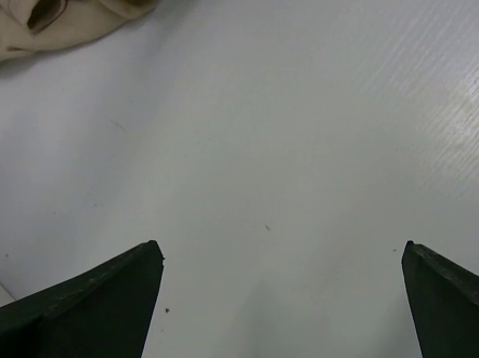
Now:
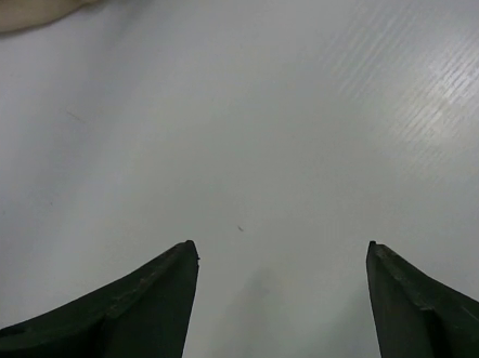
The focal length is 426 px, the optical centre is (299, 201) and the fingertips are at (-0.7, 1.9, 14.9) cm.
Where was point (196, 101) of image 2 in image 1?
[226, 108]
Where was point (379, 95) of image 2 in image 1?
[402, 96]
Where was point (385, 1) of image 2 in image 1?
[406, 4]
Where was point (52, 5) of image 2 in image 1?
[99, 24]
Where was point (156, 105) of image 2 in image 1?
[190, 112]
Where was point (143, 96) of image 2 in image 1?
[178, 104]
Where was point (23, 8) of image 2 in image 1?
[74, 27]
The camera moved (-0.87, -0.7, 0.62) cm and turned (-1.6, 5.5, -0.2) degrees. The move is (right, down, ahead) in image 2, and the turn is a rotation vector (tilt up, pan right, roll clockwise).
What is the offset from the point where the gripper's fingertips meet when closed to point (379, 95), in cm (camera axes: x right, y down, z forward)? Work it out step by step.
In image 1: (402, 96)
Lens distortion: small
Corrected for the turn = (402, 96) rotated by (1.6, -5.5, 0.2) degrees = (361, 86)
Parallax in x = 361 - 379 = -18 px
Pixels from centre = 361 - 299 = 62 px
Depth = (focal length × move right - pixels from centre × move ahead) / parallax = (426 × (-0.87) - 62 × 0.62) / (-18) = (-370.62 - 38.44) / (-18) = -409.06 / (-18) = 22.7 cm
Right of the camera = (x - centre x) × depth / focal length = (379 - 299) × 22.7 / 426 = 4.3 cm
Down from the camera = (y - centre y) × depth / focal length = (95 - 201) × 22.7 / 426 = -5.6 cm
From the fingertips = (right, down, depth) - fingertips = (4.3, -5.6, 22.7) - (-0.7, 1.9, 14.9) = (5.0, -7.5, 7.8) cm
Between the fingers? no
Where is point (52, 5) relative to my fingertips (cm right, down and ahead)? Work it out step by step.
In image 1: (99, 24)
Lens distortion: small
Corrected for the turn = (99, 24) rotated by (1.6, -5.5, 0.2) degrees = (44, -1)
Parallax in x = 44 - 52 = -8 px, too small to triangulate
Depth ≈ 27.1 cm
Right of the camera ≈ -16.0 cm
Down from the camera ≈ -12.6 cm
From the fingertips = (right, down, depth) - fingertips = (-16.0, -12.6, 27.1) - (-0.7, 1.9, 14.9) = (-15.3, -14.5, 12.2) cm
Between the fingers? no
